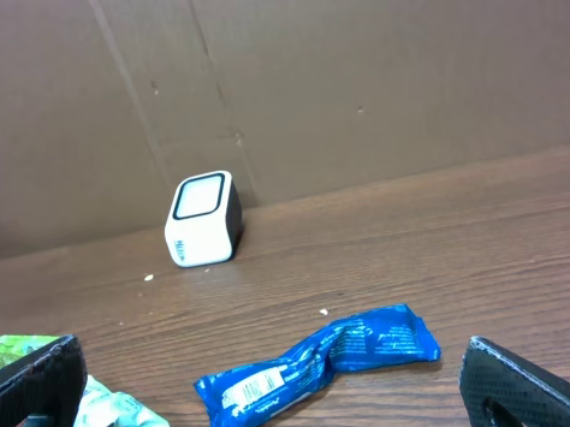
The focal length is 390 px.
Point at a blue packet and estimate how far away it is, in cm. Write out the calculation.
Location: (376, 338)
Opposite edges: (206, 407), (424, 326)
Size in pixels = √((424 - 206)² + (407 - 326)²) = 233 px
Physical size ≈ 18.1 cm
Depth = focal length · physical size / size in pixels = 390 · 18.1 / 233 = 30.3 cm
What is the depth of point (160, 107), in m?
0.617
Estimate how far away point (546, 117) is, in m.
0.541
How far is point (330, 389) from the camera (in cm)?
30.2
